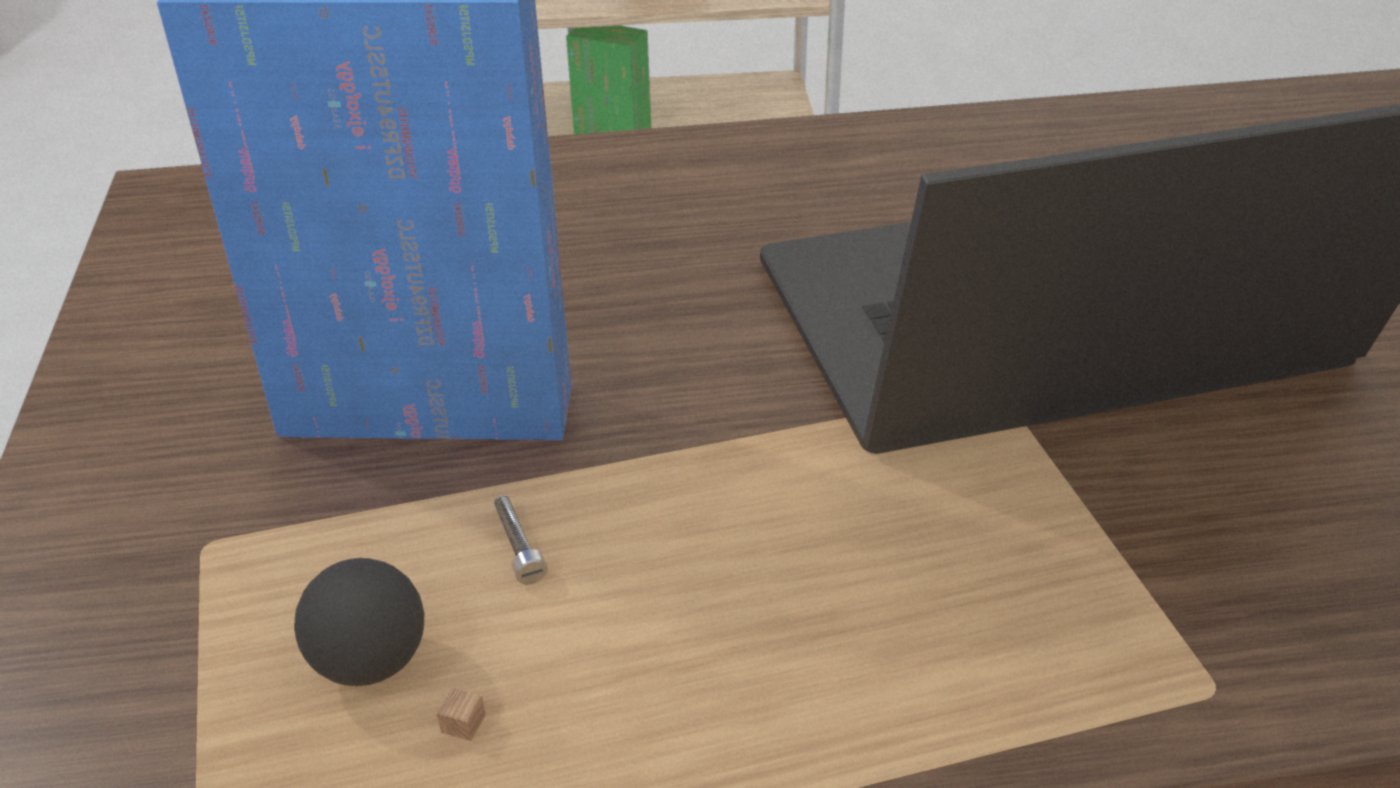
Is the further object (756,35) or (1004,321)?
(756,35)

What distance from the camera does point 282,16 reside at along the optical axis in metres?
0.694

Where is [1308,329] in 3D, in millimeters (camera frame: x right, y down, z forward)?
(395, -42, 869)

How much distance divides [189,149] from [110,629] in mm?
1908

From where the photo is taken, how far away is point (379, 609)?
678 millimetres

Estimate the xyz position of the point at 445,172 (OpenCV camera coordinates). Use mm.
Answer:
(-142, -124, 748)

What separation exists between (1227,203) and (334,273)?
51.4cm

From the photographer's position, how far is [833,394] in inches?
35.35

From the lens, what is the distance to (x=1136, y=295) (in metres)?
0.793

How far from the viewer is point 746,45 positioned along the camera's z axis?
2.782 m

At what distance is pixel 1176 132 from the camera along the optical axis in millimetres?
1186

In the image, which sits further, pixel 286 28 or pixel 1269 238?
pixel 1269 238

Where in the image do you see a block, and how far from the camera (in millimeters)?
[461, 714], 677 millimeters

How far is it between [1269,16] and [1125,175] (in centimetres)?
246.8

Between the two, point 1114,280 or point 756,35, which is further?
point 756,35

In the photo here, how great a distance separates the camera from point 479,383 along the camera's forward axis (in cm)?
84.2

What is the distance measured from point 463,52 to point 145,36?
247.3 cm

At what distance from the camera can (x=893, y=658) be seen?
0.724 metres

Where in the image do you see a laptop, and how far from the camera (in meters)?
(1105, 279), 0.773 meters
